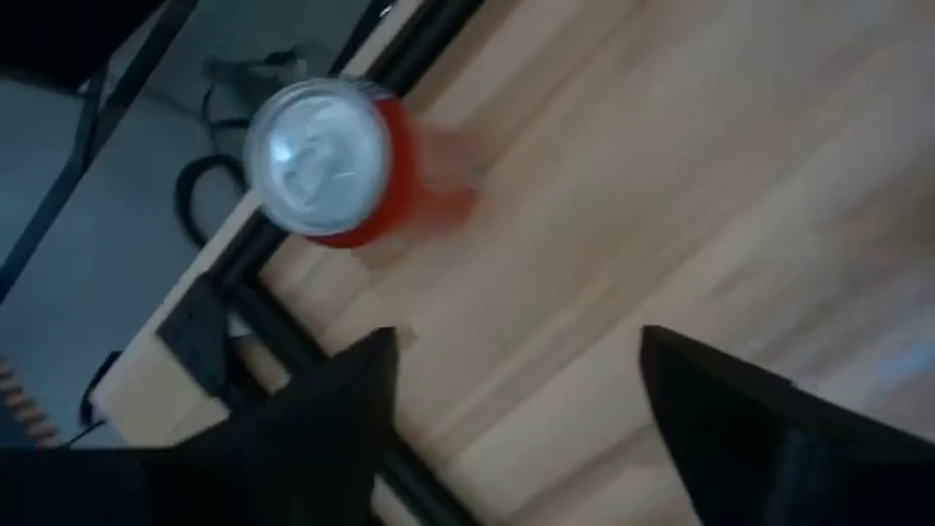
- the red soda can approach-axis distance ahead of gripper: 71mm
- gap fingertips the dark frame rail: 233mm
- sideways offset of the red soda can from fingertips: 59mm to the left
- Camera frame vertical offset sign from the gripper's centerline for the red soda can: up
